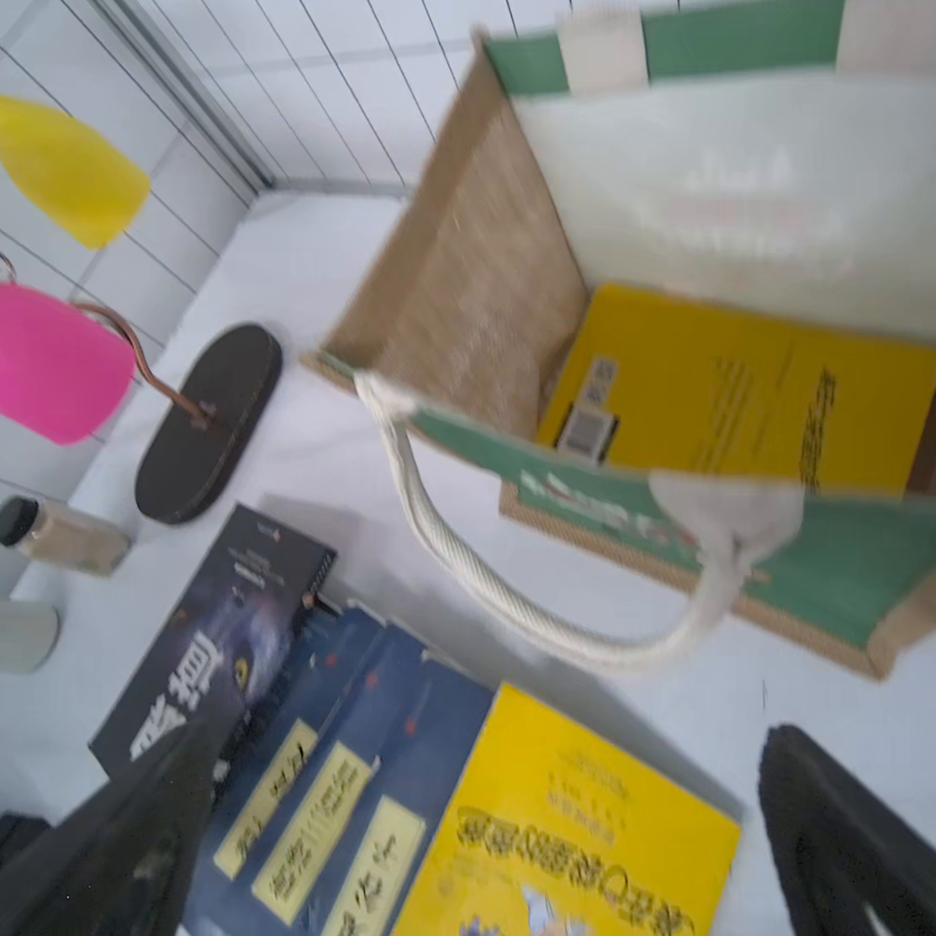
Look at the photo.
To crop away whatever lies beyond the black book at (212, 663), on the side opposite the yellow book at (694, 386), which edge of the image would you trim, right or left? Left
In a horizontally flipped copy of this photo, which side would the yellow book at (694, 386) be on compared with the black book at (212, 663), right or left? Left
